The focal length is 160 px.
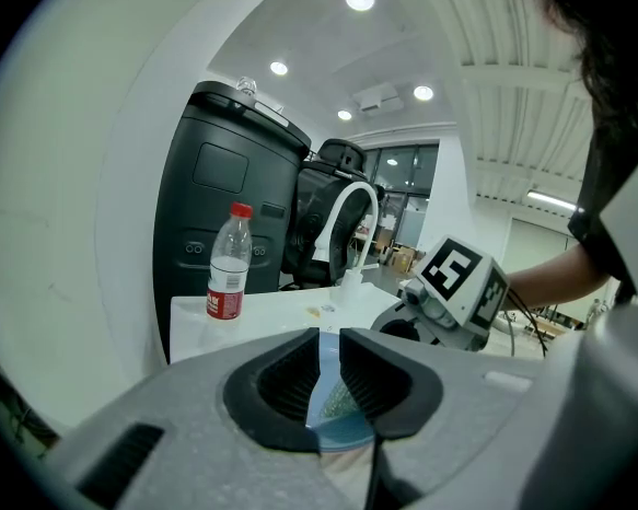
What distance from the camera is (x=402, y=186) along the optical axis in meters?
5.175

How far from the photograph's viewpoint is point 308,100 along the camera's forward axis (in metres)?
4.307

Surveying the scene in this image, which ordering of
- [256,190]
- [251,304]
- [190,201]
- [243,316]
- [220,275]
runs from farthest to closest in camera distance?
[256,190], [190,201], [251,304], [243,316], [220,275]

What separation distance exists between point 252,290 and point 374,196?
572 millimetres

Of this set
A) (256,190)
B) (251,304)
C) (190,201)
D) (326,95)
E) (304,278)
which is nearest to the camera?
(251,304)

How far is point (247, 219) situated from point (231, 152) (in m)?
0.350

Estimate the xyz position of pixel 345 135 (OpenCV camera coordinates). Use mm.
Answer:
(1027, -4942, 5826)

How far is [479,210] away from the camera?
10.472 feet

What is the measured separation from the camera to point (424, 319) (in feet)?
0.512

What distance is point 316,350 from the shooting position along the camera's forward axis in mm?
98

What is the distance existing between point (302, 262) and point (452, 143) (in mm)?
5911

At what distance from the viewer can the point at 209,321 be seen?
0.255m

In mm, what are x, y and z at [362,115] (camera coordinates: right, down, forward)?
(1492, -4969, 4665)

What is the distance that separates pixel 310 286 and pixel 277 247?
0.412m

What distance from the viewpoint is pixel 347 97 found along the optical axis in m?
4.012

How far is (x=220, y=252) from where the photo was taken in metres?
0.232

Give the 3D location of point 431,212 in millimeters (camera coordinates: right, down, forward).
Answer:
(3320, -1240, 4182)

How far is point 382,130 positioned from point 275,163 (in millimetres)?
6419

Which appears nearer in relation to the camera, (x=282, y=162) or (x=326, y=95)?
(x=282, y=162)

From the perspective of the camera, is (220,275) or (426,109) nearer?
(220,275)

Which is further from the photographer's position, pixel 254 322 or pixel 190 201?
pixel 190 201

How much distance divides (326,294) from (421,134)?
21.301 ft

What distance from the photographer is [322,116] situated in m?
5.004
